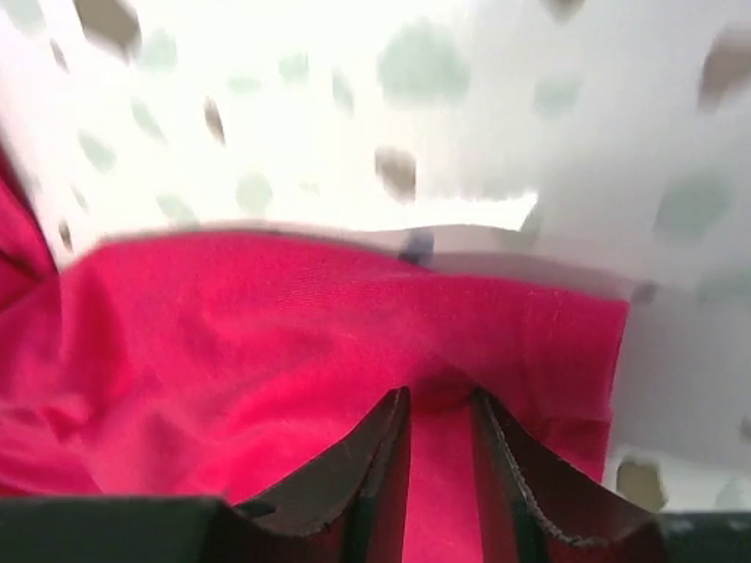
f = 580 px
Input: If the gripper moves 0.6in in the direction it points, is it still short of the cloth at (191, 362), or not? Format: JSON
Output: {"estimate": true}
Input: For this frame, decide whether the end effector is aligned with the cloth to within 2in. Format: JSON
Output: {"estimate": false}
